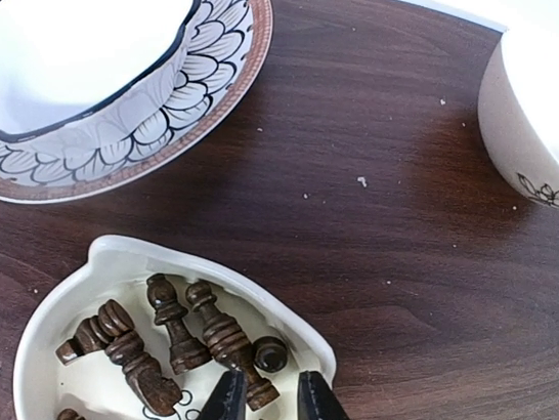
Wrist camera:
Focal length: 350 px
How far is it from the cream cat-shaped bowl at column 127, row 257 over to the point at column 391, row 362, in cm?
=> 13.1 centimeters.
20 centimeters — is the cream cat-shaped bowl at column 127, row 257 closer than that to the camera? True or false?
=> True.
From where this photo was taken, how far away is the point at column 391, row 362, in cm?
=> 15.5 centimeters.
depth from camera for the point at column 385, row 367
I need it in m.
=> 0.154 meters.
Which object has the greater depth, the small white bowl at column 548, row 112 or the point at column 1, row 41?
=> The small white bowl at column 548, row 112.
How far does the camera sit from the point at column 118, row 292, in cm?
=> 13.8 centimeters.
